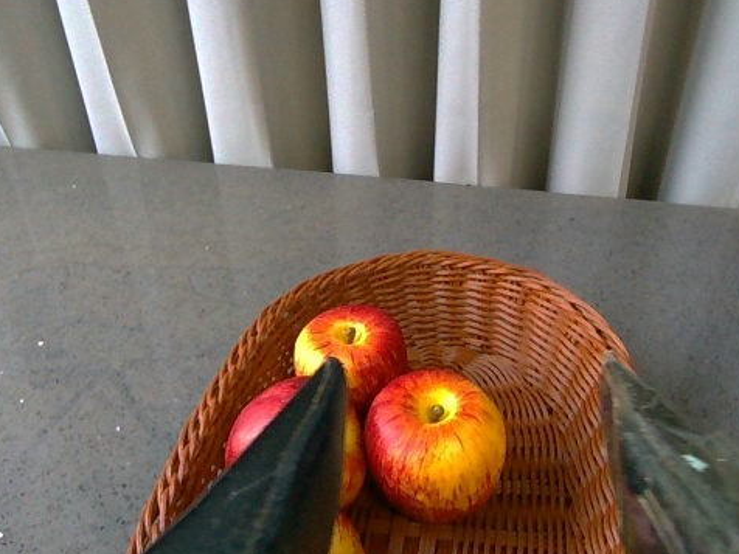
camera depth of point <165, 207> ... 26.8 inches.
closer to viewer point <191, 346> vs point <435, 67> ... Point <191, 346>.
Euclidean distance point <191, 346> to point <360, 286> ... 5.8 inches.
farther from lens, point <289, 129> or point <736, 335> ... Point <289, 129>.
